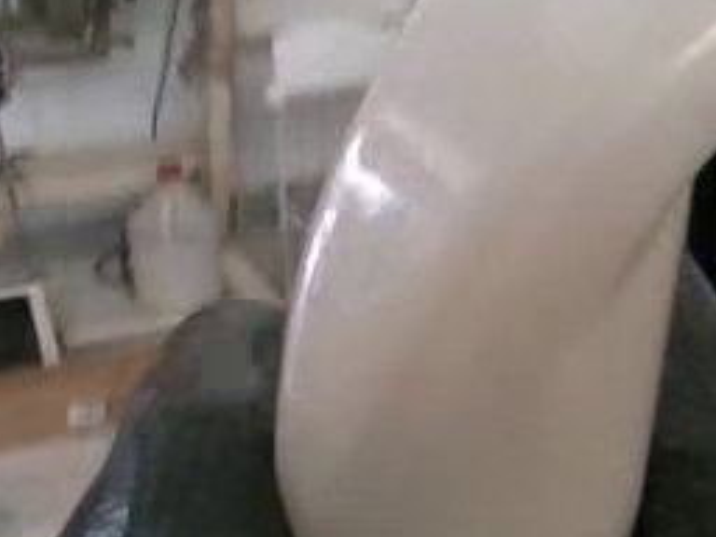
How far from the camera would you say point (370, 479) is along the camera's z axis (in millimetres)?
61

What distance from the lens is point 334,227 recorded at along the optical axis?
0.063 meters

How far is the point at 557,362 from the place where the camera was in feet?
0.190

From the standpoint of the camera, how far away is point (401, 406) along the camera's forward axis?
59 mm

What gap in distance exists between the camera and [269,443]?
0.066 m

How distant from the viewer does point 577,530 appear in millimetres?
62
